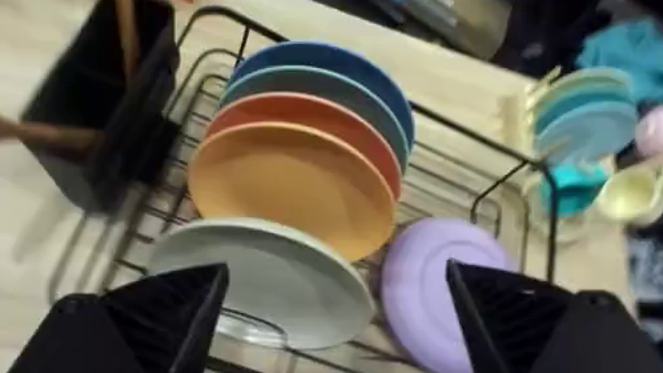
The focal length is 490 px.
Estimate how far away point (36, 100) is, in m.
0.33
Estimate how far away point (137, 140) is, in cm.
40.2
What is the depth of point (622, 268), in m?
0.64
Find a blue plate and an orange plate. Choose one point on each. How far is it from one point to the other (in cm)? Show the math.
Blue plate: pixel (313, 53), depth ≈ 37.8 cm
Orange plate: pixel (277, 172), depth ≈ 40.7 cm
Gap in the image plane ≈ 9.4 cm
Depth gap = 40.7 - 37.8 = 2.9 cm
Total distance = √(gap in the image plane² + depth gap²) = √(9.4² + 2.9²) = 9.8 cm
